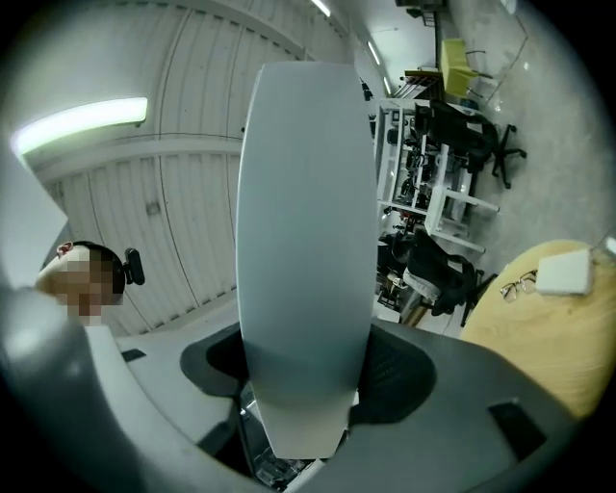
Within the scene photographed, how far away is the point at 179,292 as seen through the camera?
4.990 feet

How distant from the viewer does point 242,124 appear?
4.889 feet

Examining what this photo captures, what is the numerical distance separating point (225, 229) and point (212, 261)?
18.91 inches

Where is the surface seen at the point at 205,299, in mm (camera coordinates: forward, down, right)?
(1855, 834, -1482)

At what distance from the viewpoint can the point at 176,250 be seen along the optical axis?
139.4 centimetres

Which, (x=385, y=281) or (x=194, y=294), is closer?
(x=194, y=294)

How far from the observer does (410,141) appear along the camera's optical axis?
218.0cm

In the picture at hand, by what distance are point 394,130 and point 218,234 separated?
11.962ft

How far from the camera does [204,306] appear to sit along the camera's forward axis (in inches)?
71.55

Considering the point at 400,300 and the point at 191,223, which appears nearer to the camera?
the point at 191,223

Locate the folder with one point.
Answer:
[303,222]

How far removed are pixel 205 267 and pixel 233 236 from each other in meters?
0.58

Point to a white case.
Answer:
[567,274]

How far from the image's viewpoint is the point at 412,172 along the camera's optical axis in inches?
89.49

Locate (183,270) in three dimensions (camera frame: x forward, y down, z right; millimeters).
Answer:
(1513, 329, -1530)

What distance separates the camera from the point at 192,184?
4.370 ft

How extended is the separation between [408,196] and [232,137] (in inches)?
119.01

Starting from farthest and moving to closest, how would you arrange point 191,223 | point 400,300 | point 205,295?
point 400,300 → point 205,295 → point 191,223

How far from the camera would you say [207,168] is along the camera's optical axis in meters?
1.40
